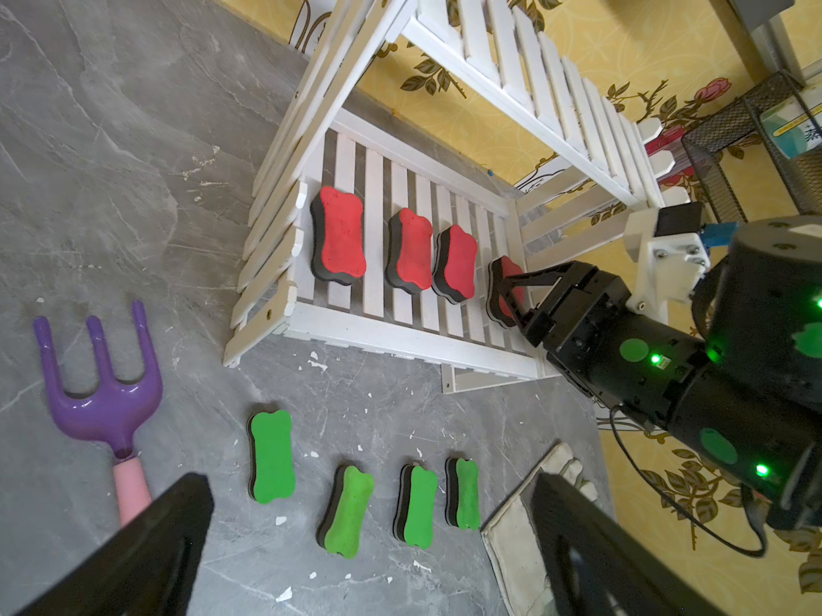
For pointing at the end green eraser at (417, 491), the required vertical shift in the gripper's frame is down.
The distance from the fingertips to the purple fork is 26.8 cm.
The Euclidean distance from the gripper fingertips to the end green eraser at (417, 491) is 32.7 cm.
